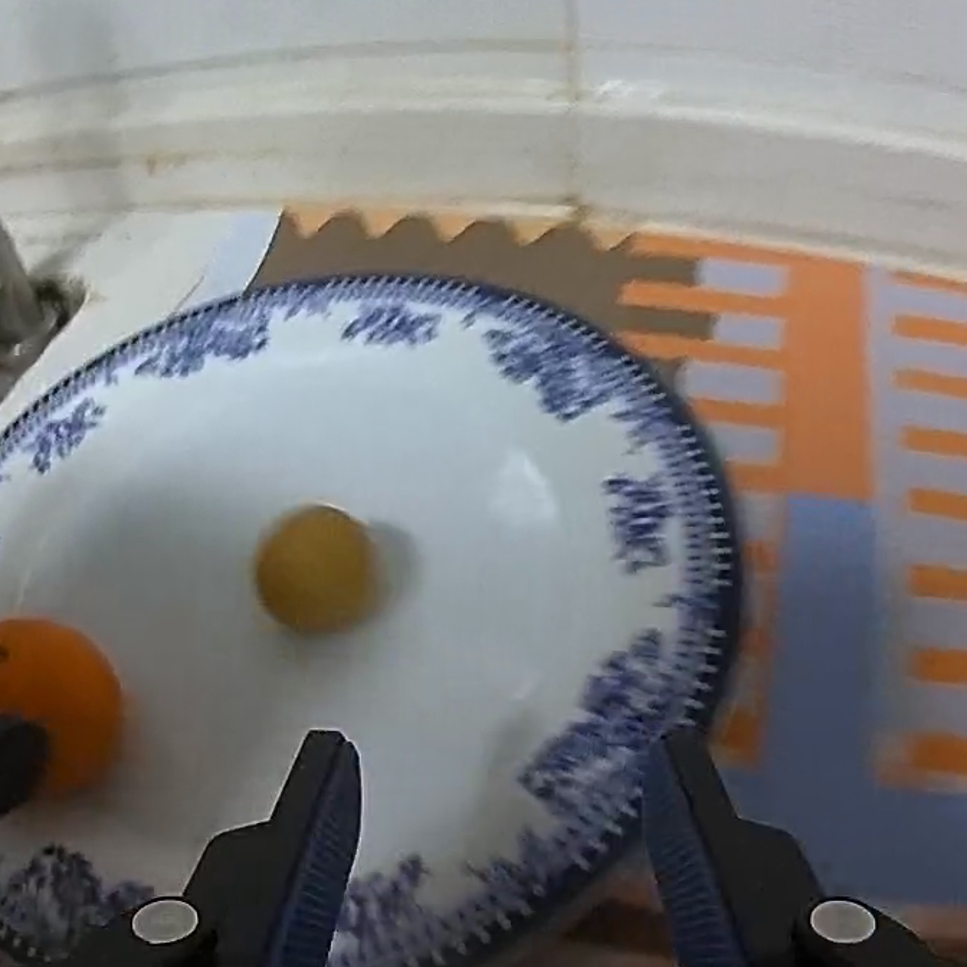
<question>After rotating the image 360 degrees, is the yellow-green fruit at <315, 560> on the left or right of the orange at <43, 671>?</question>
<answer>right</answer>
<question>Would pushing the orange at <43, 671> to the right, as seen from the camera, move it toward the yellow-green fruit at <315, 560>?</question>
<answer>yes</answer>
